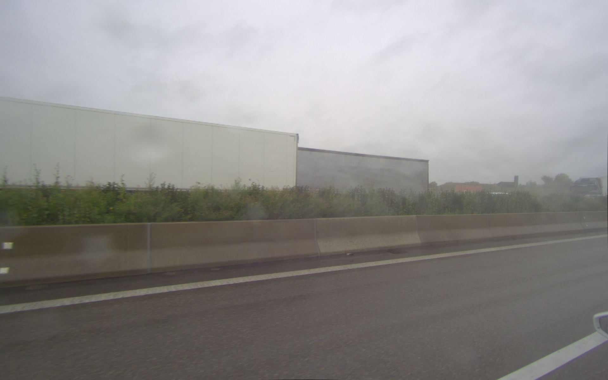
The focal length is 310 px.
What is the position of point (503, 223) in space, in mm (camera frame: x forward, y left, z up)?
(11366, -7200, -1080)

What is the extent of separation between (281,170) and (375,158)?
1091 centimetres

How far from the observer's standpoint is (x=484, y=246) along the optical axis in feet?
28.9

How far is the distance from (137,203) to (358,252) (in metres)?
5.15

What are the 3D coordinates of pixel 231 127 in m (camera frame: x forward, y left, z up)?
(13.92, 3.34, 2.77)

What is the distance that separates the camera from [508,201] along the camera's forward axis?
12254mm

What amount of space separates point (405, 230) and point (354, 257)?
2001 mm

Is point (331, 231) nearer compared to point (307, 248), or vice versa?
point (307, 248)

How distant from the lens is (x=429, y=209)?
32.9ft

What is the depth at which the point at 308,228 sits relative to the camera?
23.8 ft

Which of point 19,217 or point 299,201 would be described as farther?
point 299,201

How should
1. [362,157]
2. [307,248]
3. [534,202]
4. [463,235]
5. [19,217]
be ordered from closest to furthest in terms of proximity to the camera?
[19,217] → [307,248] → [463,235] → [534,202] → [362,157]

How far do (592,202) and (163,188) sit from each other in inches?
807

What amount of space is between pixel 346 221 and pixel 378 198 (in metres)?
1.88

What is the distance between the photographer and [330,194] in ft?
27.1

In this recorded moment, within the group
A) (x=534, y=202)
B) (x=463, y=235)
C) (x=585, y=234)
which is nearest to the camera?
(x=463, y=235)

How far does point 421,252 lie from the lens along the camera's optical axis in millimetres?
7704

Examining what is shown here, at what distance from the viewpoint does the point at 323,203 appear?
7.82 meters

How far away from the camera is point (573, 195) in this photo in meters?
16.1

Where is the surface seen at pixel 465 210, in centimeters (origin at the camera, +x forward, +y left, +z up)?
(1075, -550, -60)

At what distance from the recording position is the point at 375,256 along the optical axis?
8.16 metres

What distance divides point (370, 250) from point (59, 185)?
10880 millimetres
